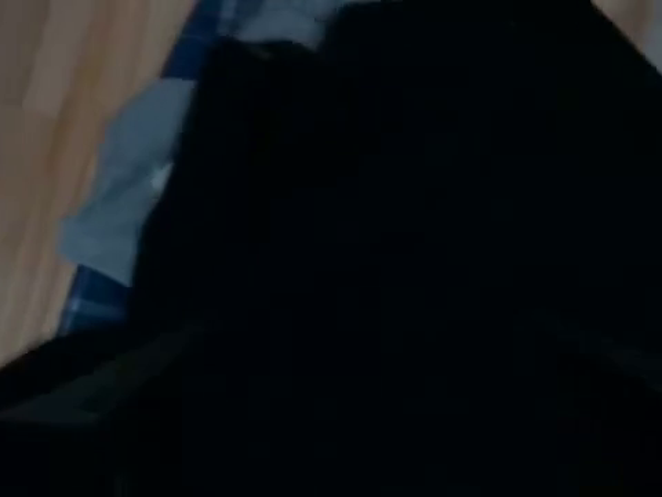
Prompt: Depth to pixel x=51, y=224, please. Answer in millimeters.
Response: 250 mm

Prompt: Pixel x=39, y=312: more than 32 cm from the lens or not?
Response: no

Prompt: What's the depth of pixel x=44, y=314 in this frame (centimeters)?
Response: 24.7 cm

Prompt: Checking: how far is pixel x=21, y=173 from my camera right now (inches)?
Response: 9.9 in

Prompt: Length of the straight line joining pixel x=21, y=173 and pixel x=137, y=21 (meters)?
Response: 0.108 m

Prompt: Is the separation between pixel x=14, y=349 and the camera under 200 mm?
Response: no

